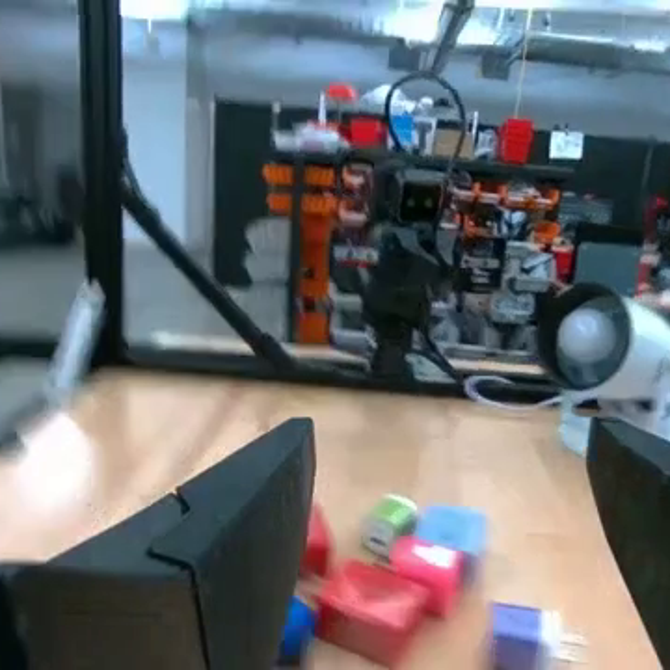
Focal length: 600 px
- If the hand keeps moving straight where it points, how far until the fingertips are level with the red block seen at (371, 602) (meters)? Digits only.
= 0.165
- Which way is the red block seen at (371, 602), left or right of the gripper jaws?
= left
